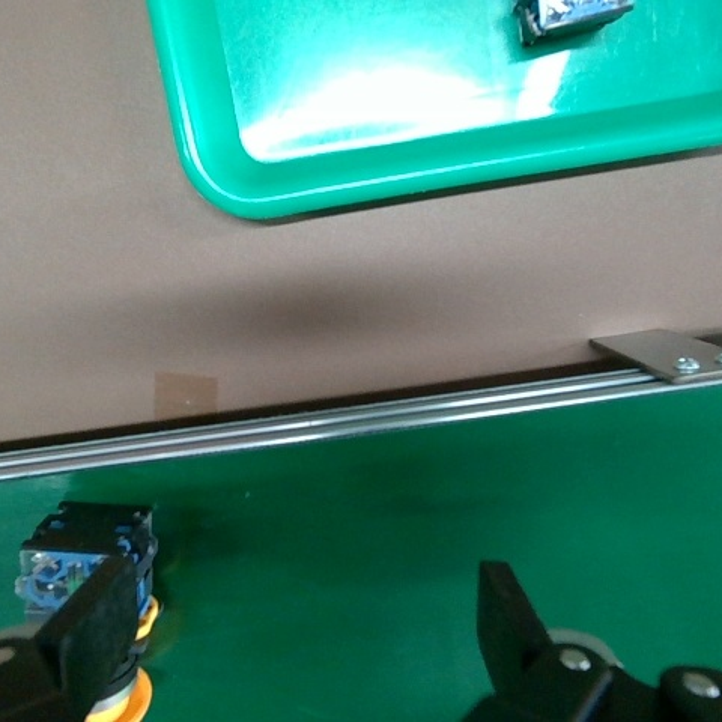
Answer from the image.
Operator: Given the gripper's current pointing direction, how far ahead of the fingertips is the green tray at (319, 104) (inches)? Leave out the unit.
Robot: 3.7
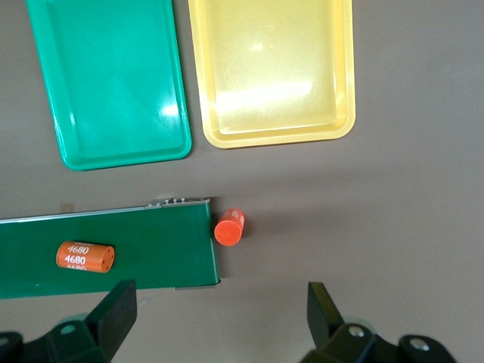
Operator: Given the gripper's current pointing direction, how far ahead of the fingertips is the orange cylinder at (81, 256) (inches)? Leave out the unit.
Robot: 13.0
